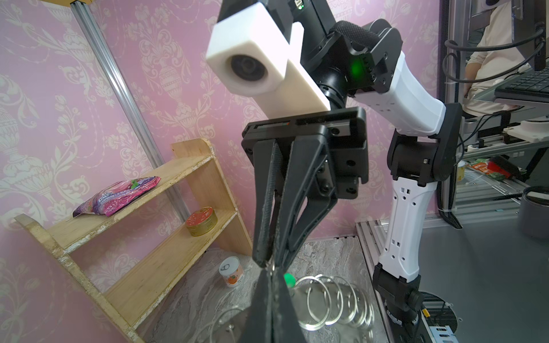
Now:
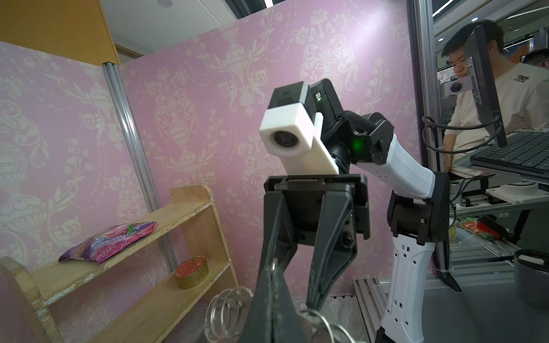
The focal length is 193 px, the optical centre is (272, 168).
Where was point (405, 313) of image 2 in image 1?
[402, 250]
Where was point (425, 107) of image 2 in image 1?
[449, 29]
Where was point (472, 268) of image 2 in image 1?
[476, 207]
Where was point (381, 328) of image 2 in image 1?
[379, 264]
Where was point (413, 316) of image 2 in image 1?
[409, 253]
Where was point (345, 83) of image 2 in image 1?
[354, 6]
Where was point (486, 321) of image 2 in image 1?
[482, 253]
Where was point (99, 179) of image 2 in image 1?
[97, 137]
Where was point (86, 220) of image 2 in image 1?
[93, 179]
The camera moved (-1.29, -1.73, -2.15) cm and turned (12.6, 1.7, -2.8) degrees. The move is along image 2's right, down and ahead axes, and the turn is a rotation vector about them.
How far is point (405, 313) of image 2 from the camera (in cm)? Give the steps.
Match in image 1: (402, 250)
Lens distortion: small, but non-square pixels can throw off triangulation
Depth ≈ 37.7 cm
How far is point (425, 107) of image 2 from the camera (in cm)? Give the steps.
Match in image 1: (449, 29)
Lens distortion: small, but non-square pixels can throw off triangulation
Depth ≈ 56.0 cm
